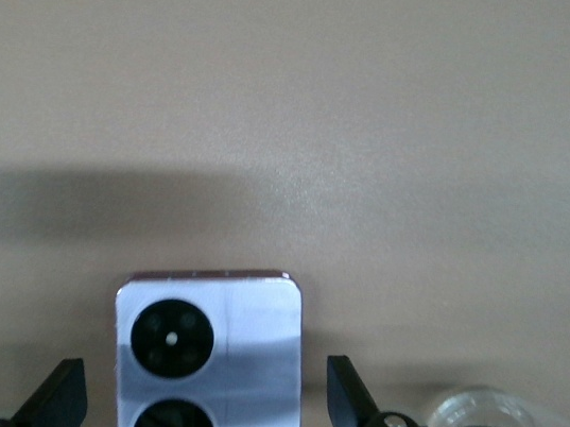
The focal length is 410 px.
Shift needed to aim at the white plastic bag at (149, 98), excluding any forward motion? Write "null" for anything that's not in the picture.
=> null
